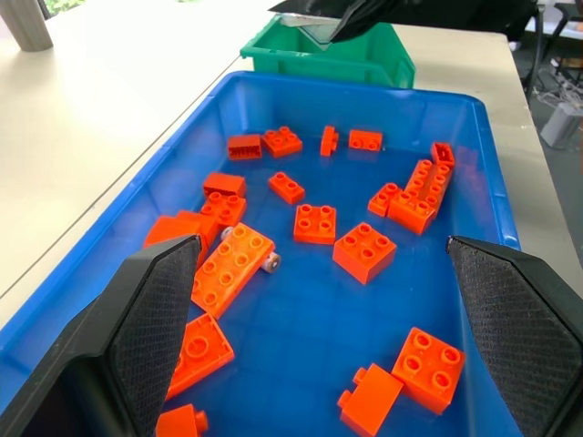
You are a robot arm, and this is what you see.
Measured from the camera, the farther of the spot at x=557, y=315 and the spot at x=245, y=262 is the spot at x=245, y=262.
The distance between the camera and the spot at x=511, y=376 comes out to seven centimetres.
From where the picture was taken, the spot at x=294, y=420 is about eighteen centimetres away.
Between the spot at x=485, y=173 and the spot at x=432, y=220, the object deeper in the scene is the spot at x=432, y=220.
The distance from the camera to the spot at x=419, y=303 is twenty-three centimetres.
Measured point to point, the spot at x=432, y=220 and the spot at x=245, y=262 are fifteen centimetres apart.
